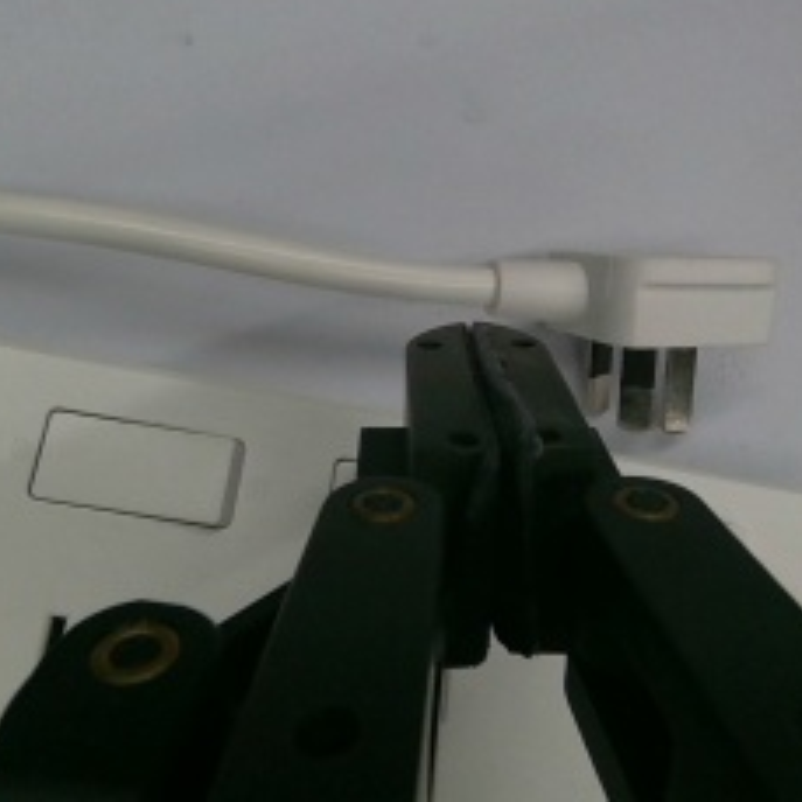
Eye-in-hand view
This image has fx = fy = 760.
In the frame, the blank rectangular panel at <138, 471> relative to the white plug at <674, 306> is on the left.
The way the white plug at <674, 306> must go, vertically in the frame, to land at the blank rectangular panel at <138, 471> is down.
